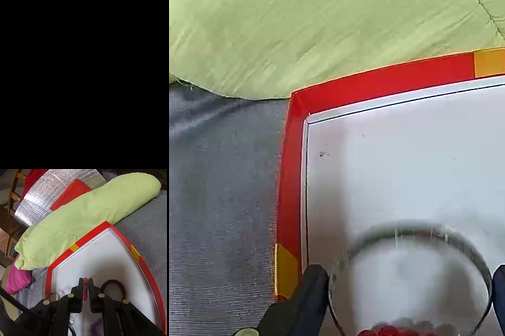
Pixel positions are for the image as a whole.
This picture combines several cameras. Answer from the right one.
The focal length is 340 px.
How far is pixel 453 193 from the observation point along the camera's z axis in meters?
0.173

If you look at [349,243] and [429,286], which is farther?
[349,243]

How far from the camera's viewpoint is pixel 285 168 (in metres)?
0.186

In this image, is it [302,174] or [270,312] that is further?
[302,174]

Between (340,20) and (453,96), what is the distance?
0.329 ft

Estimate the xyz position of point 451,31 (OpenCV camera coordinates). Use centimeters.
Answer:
(8.3, -10.6, 23.0)

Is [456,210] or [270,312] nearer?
[270,312]

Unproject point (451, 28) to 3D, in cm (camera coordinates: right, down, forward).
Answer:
(8.2, -10.7, 22.8)

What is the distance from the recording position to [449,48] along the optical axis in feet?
0.774

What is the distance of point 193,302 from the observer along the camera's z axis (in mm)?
181

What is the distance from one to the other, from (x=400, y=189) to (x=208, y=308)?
13.4 centimetres

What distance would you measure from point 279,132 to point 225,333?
0.500ft

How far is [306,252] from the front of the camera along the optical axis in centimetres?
17.7

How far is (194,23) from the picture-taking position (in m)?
0.223

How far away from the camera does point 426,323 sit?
5.28 inches

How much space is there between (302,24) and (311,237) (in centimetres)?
15.4

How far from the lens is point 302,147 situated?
0.221m

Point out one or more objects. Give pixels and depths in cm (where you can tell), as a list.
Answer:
- red-rimmed tray (294, 160): 20.1 cm
- thin silver metal bangle (411, 247)
